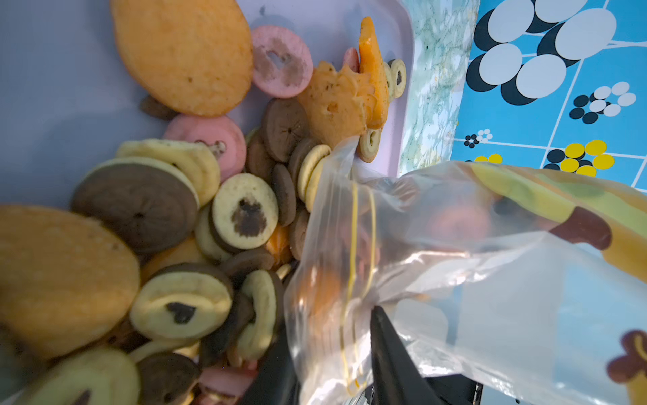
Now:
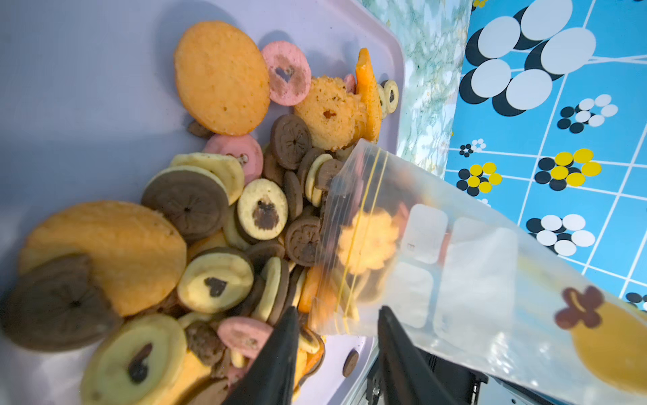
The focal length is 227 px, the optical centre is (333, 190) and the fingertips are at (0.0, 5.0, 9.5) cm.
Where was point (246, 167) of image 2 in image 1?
[224, 157]
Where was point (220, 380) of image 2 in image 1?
out of view
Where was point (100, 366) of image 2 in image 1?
out of view
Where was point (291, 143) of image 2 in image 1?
[285, 132]
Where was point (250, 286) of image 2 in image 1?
[227, 311]
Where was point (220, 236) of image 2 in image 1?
[190, 244]
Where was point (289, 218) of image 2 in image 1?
[279, 222]
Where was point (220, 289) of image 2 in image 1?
[188, 315]
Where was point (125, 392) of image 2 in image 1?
out of view
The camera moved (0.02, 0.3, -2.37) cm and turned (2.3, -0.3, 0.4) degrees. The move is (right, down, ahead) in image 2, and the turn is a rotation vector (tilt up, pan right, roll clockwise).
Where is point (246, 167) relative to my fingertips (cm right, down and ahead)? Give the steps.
Match in image 1: (224, 157)
Lens distortion: small
With the camera's turn undone = (224, 157) rotated by (-2.3, 0.3, -0.4) degrees = (226, 167)
Shift in x = 226 - 246 = -20 px
Pixels from centre = 226 - 333 = -107 px
Depth = (focal length · move right - pixels from centre · move ahead) / shift = (227 · 0.02 - (-107) · (-2.37)) / (-20) = (4.54 - 253.59) / (-20) = -249.05 / (-20) = 12.5 cm
Right of the camera = (x - centre x) · depth / focal length = (246 - 333) · 12.5 / 227 = -4.8 cm
Down from the camera = (y - centre y) · depth / focal length = (167 - 190) · 12.5 / 227 = -1.3 cm
From the fingertips = (right, down, depth) - fingertips = (-4.8, -1.3, 12.5) - (0.0, 5.0, 9.5) = (-4.8, -6.3, 3.0) cm
Between the fingers? no
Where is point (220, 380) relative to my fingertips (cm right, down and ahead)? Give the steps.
Match in image 1: out of view, so can't triangulate
Estimated depth ≈ 11.0 cm
Right of the camera ≈ -5.5 cm
Down from the camera ≈ 8.6 cm
From the fingertips = (right, down, depth) - fingertips = (-5.5, 8.6, 11.0) - (0.0, 5.0, 9.5) = (-5.5, 3.6, 1.5) cm
Between the fingers? no
